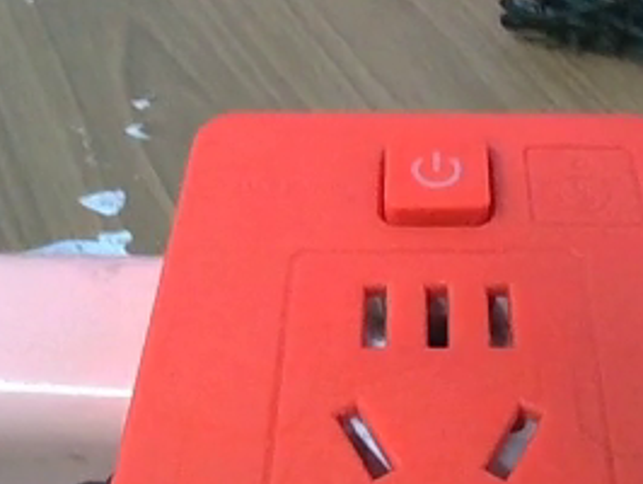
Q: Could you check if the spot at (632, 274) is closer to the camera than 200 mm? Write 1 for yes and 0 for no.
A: 1
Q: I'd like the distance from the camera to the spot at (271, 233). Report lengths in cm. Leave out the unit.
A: 10.2
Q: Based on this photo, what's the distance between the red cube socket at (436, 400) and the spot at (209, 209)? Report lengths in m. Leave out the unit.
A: 0.034
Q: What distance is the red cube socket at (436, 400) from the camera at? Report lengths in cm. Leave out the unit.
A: 8.8
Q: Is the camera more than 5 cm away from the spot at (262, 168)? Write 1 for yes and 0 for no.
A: 1
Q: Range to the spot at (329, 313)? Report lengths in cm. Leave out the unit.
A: 9.5
